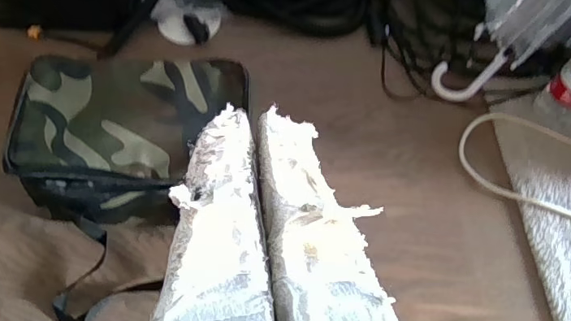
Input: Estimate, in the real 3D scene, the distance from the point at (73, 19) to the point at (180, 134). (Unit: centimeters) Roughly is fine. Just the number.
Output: 43
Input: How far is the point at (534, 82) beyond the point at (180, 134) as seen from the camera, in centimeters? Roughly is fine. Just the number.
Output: 30
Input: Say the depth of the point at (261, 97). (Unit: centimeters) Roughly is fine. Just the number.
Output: 91
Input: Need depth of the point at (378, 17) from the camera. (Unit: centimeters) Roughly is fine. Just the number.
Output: 100
